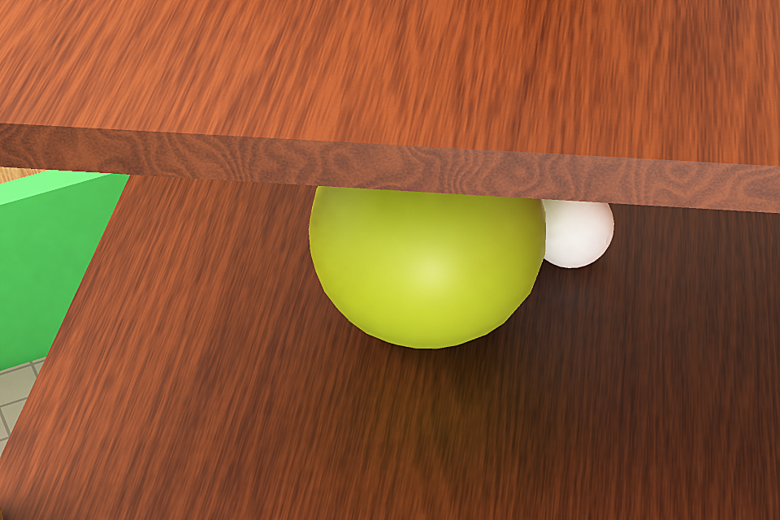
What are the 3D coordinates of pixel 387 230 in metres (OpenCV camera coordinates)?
(-0.001, -0.009, 0.491)

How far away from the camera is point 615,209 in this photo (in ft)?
1.937

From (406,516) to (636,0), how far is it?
16.3cm

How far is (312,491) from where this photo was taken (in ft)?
1.598

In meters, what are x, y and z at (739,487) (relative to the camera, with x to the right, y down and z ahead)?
(0.103, 0.067, 0.483)

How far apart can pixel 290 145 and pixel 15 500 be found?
0.172 meters

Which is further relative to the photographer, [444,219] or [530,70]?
[444,219]

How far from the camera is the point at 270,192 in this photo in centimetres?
60.5

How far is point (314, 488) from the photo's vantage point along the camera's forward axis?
488mm

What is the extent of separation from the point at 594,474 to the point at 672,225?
0.127m

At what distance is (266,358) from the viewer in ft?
1.752

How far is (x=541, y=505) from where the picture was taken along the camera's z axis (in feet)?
1.574

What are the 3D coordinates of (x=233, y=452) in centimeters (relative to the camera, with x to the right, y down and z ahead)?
(-4.8, 5.9, 50.1)

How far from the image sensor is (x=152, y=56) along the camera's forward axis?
16.03 inches

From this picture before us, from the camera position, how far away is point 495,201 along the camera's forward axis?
49.6 centimetres

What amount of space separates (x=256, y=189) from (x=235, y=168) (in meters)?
0.223

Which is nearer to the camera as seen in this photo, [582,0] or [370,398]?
[582,0]

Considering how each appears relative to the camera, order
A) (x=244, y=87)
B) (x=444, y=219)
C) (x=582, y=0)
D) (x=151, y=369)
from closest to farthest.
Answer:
1. (x=244, y=87)
2. (x=582, y=0)
3. (x=444, y=219)
4. (x=151, y=369)

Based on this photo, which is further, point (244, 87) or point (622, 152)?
point (244, 87)

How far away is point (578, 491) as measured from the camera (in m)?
0.483

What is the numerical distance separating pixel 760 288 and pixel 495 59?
191mm

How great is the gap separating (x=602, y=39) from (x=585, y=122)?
0.037 m

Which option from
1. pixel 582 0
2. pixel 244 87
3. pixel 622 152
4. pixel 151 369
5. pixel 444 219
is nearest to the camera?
pixel 622 152
